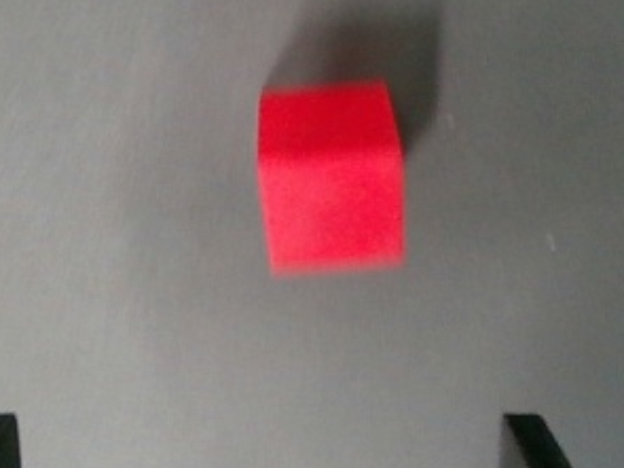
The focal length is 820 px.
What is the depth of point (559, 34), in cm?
21.3
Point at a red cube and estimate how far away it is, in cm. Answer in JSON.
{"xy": [331, 157], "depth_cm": 19.3}
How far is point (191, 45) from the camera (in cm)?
21.4
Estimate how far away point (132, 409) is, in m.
0.286
